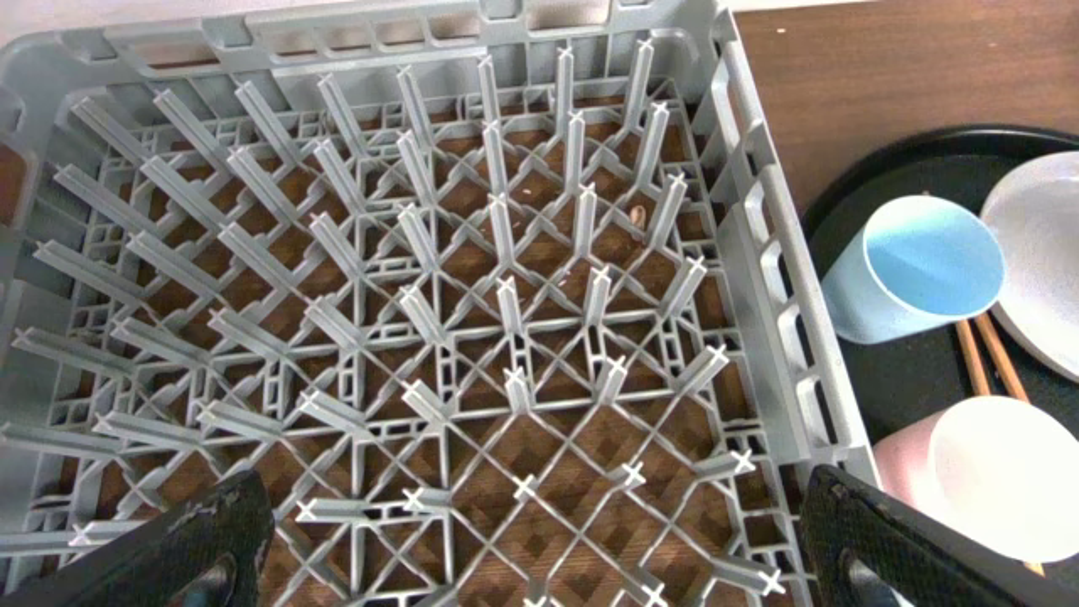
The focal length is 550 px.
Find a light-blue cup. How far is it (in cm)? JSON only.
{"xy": [916, 275], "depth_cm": 34.5}
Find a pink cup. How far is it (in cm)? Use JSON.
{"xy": [980, 466], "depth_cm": 26.5}
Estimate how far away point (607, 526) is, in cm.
33.4
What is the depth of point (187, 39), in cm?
38.2
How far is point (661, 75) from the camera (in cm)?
44.1
